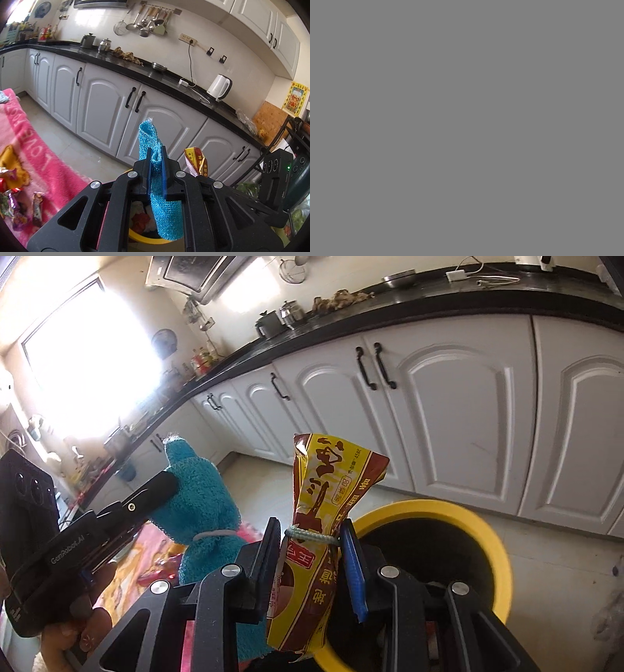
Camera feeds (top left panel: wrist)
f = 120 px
Relative to the camera, is the blue knitted cloth @ [168, 217] nearer than pixel [226, 67]?
=> yep
How much distance separates the camera from pixel [71, 76]?
=> 63.0 cm
What distance is there between pixel [193, 24] and the blue knitted cloth @ [168, 217]?
=> 128.7 cm
